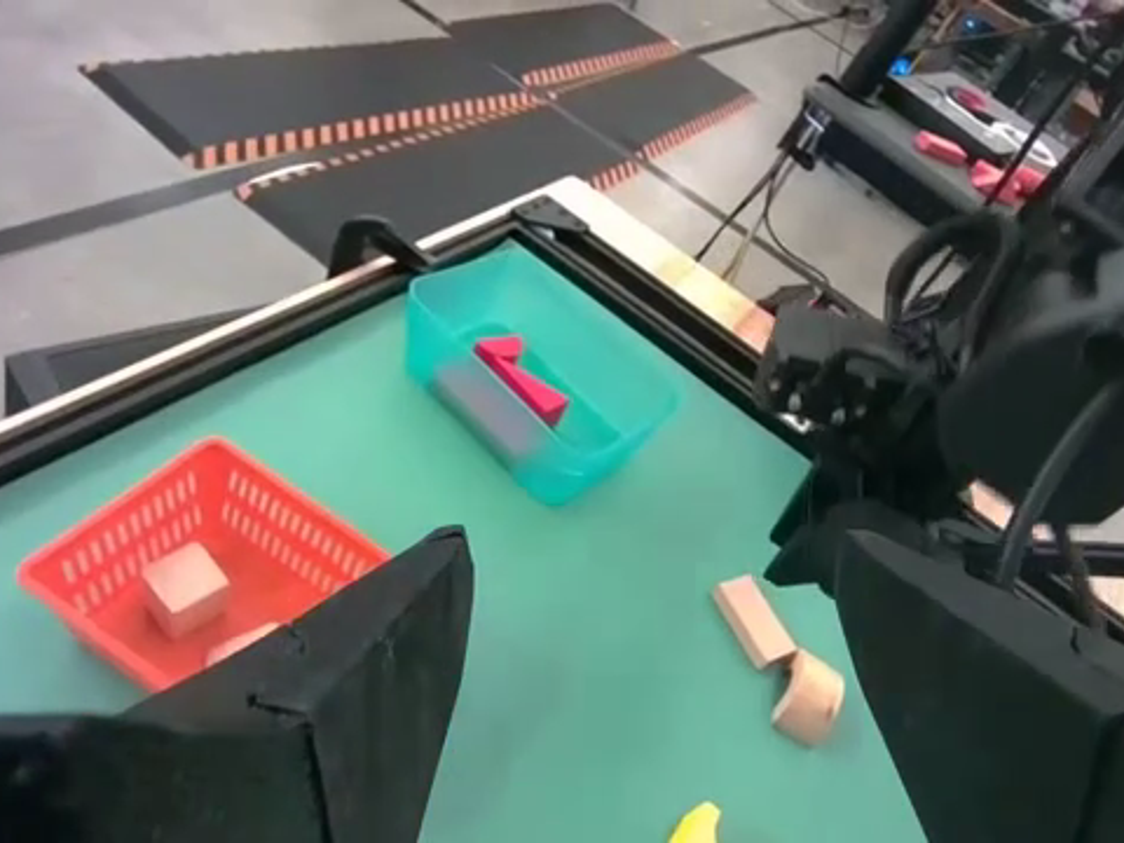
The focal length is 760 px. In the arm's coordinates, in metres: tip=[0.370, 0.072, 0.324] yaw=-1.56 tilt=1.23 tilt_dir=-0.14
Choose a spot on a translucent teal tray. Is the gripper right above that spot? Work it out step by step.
Translucent teal tray: at (607, 457)
Going straight down, the gripper lands: below the picture
Gap right in the picture: about 0.108 m
Gap up in the picture: about 0.306 m
Picture right, in the arm's axes = (cos(yaw), sin(yaw)) = (cos(-1.56), sin(-1.56)) = (0.011, -1.000)
Picture up, in the arm's axes = (-sin(yaw), cos(yaw)) = (1.000, 0.011)
Move = gap right * picture right + gap up * picture up = 0.108 * (0.011, -1.000) + 0.306 * (1.000, 0.011) = (0.307, -0.105) m
Target = tip + move = (0.370, 0.072) + (0.307, -0.105) = (0.677, -0.033) m
Distance to move = sqrt(0.307^2 + (-0.105)^2) = 0.324 m
Lined up (within 0.02 m)? 0.324 >= 0.02, so no
